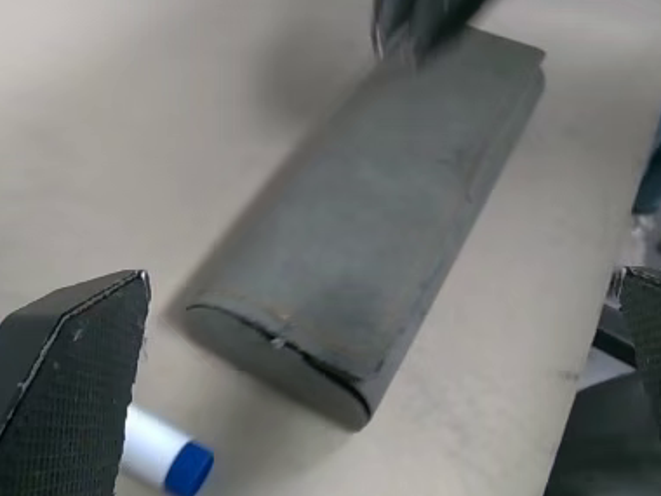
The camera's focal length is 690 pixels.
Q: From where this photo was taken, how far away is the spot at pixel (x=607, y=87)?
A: 29.0 cm.
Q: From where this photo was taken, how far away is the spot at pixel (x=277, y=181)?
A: 23.2 cm.
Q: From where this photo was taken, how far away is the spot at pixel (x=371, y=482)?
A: 17.9 cm.
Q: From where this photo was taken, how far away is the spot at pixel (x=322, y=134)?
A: 23.7 cm.
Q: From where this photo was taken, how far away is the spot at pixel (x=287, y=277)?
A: 19.5 cm.
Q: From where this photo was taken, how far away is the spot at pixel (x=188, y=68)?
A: 25.8 cm.
